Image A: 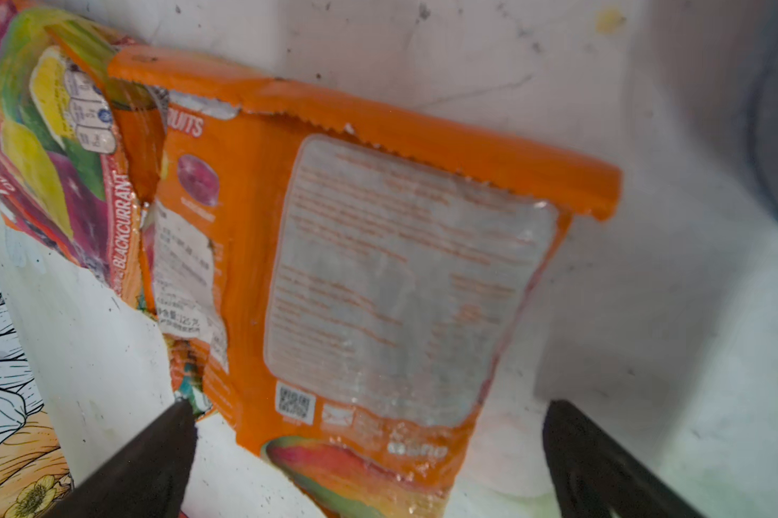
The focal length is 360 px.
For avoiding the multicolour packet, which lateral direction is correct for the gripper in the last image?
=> right
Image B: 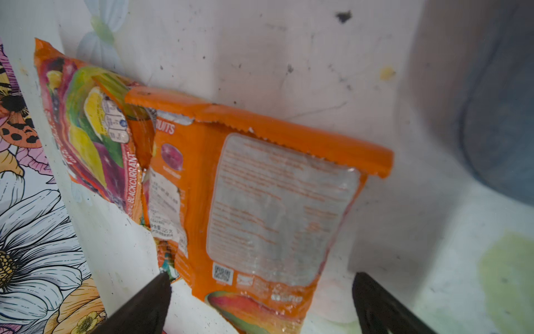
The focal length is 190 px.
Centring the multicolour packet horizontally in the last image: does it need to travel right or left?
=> right
